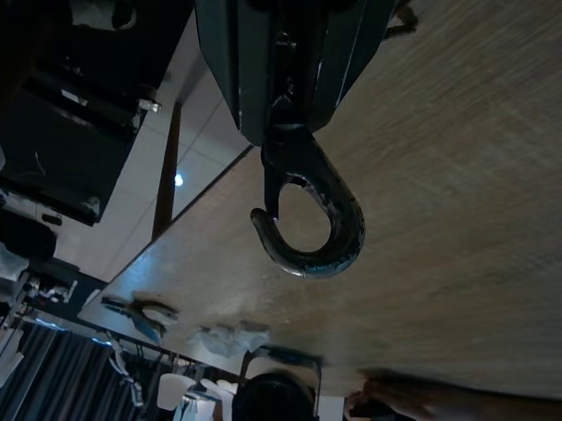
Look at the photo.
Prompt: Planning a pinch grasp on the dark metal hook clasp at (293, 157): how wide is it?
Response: 2.3 cm

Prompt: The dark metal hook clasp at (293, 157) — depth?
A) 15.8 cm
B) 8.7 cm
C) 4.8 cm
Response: B)

